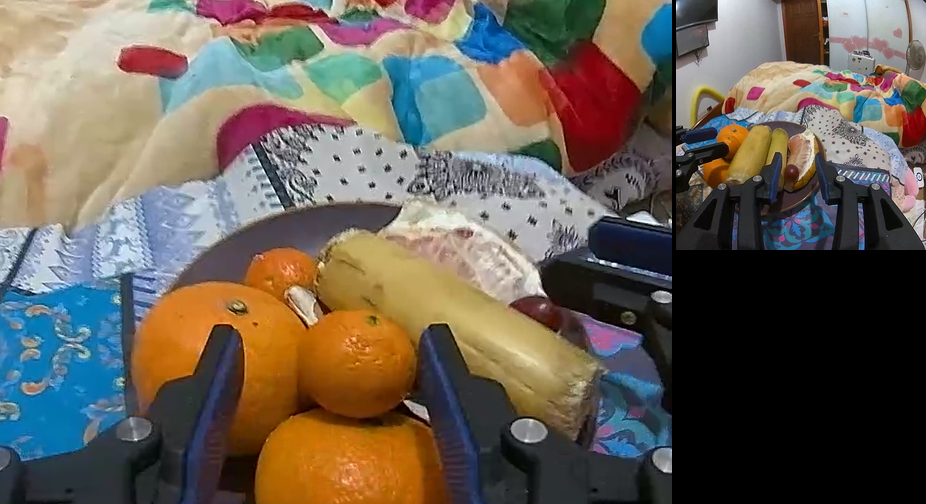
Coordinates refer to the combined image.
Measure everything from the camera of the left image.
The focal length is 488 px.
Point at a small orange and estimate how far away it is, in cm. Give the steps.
Pixel: (358, 363)
Opposite edges: (355, 419), (360, 309)
Span in pixels = √((360 − 355)² + (419 − 309)²) = 110 px
True span ≈ 3.1 cm
Depth = focal length × true span ÷ span in pixels = 488 × 3.1 ÷ 110 = 13.8 cm
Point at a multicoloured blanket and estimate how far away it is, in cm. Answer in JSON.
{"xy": [332, 77], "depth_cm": 52.8}
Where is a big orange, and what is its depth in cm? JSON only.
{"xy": [356, 496], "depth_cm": 10.9}
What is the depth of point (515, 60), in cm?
57.7
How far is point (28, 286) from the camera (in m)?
0.31
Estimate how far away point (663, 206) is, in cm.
63.5
